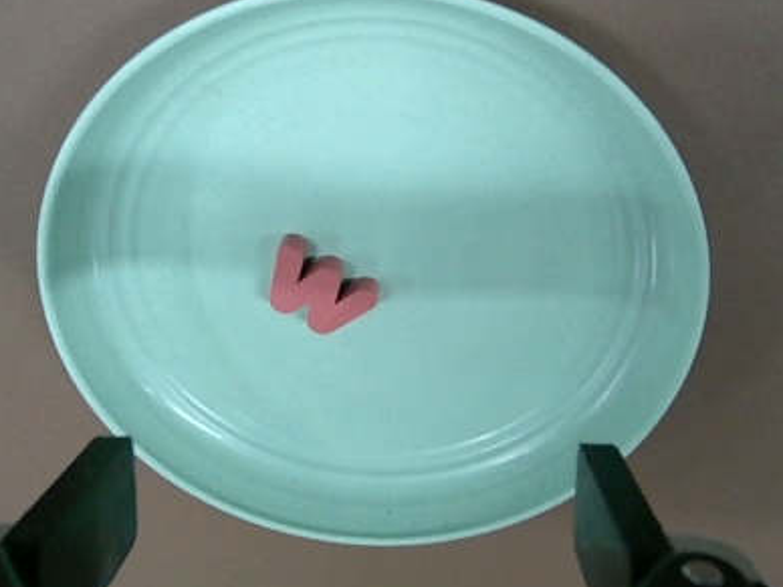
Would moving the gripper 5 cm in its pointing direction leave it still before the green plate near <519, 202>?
yes
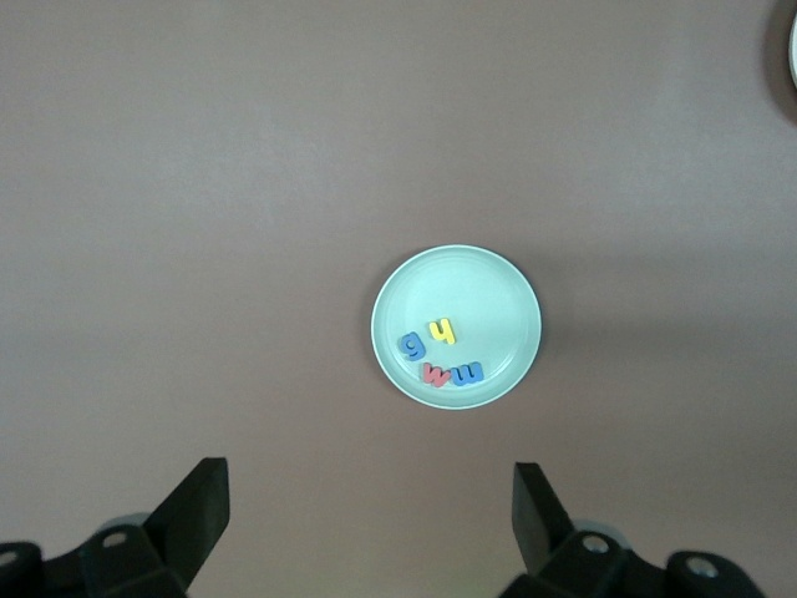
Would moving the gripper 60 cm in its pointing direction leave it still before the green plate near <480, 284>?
no
